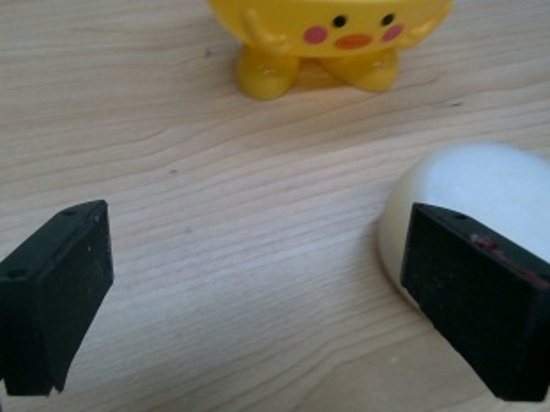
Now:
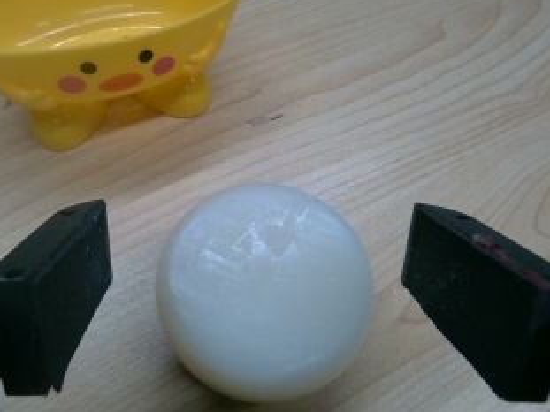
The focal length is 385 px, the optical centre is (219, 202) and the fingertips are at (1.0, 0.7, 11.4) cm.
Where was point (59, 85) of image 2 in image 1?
[304, 33]
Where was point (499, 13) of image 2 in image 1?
out of view
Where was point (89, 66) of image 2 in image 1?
[340, 19]
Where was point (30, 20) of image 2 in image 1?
out of view
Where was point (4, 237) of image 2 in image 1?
[219, 161]
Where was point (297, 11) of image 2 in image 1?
[467, 17]
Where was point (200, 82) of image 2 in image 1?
[393, 60]
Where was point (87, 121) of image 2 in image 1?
[288, 77]
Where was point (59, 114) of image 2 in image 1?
[271, 65]
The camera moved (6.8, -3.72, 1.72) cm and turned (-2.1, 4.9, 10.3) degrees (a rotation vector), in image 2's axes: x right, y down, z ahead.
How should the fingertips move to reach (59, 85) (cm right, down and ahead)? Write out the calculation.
In image 1: (304, 33)
Lens distortion: small
With the camera's turn undone = (304, 33) rotated by (2.1, -4.9, -10.3) degrees = (239, 8)
Parallax in x = 239 - 59 = 180 px
Pixels from centre = 239 - 219 = 20 px
Depth = (focal length * move right - pixels from centre * move ahead) / parallax = (385 * 6.8 - 20 * 1.72) / 180 = (2618 - 34.4) / 180 = 2583.6 / 180 = 14.4 cm
Right of the camera = (x - centre x) * depth / focal length = (59 - 219) * 14.4 / 385 = -6.0 cm
Down from the camera = (y - centre y) * depth / focal length = (85 - 202) * 14.4 / 385 = -4.4 cm
From the fingertips = (right, down, depth) - fingertips = (-6.0, -4.4, 14.4) - (1.0, 0.7, 11.4) = (-7.0, -5.1, 3.0) cm
Would closing now pinch that exact spot? no
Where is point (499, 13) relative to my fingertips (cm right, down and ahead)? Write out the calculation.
In image 1: out of view, so can't triangulate
Depth ~ 24.7 cm
Right of the camera ~ 18.2 cm
Down from the camera ~ -12.3 cm
From the fingertips = (right, down, depth) - fingertips = (18.2, -12.3, 24.7) - (1.0, 0.7, 11.4) = (17.2, -13.0, 13.3) cm
Would closing now pinch that exact spot? no
